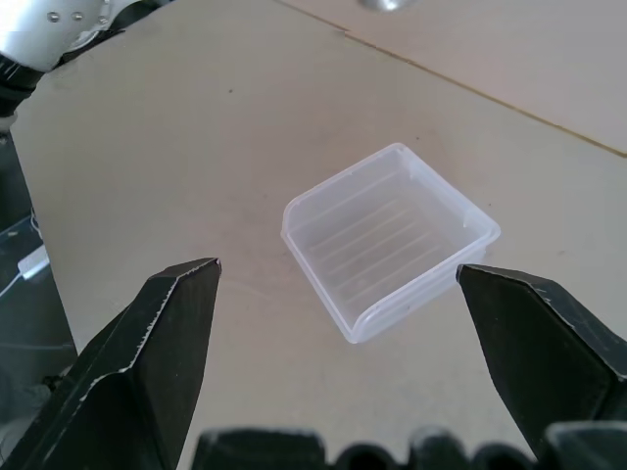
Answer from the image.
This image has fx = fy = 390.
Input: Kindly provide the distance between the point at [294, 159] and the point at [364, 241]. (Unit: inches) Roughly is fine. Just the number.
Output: 5
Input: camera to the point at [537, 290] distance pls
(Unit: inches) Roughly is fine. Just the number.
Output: 3
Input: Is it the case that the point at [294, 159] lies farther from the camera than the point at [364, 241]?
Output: yes
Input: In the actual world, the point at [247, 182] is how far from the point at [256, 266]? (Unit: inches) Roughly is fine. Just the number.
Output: 4
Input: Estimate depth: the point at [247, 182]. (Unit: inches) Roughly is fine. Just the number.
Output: 14
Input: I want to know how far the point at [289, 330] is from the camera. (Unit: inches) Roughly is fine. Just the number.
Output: 10
